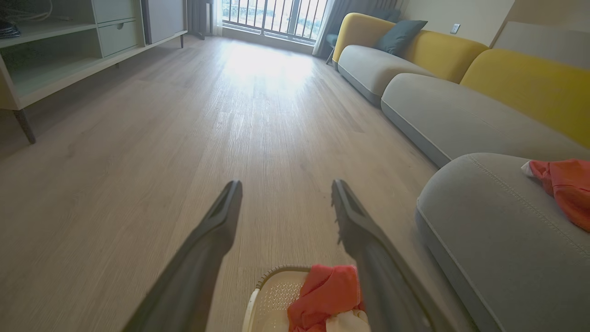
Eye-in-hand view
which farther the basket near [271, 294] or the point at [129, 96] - The point at [129, 96]
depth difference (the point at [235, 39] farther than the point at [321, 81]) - 0.99 m
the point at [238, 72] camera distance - 1.96 m
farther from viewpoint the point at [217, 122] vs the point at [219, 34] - The point at [219, 34]
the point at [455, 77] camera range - 1.75 m
